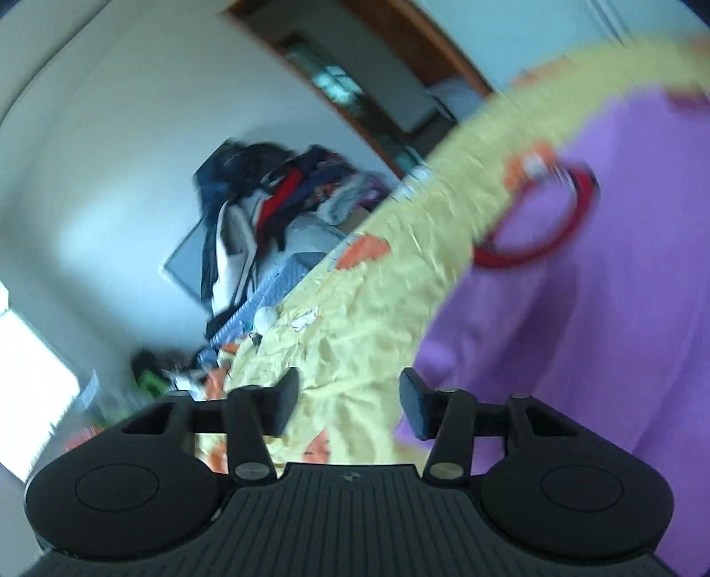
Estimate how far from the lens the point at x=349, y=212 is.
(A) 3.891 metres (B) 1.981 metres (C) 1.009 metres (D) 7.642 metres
B
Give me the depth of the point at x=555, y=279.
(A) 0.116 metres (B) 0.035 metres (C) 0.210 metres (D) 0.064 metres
C
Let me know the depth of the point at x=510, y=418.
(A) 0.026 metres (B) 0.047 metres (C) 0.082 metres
C
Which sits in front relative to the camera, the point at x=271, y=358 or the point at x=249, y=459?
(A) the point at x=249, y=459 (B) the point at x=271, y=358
A
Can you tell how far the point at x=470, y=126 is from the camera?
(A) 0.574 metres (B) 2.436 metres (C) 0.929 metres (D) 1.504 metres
A
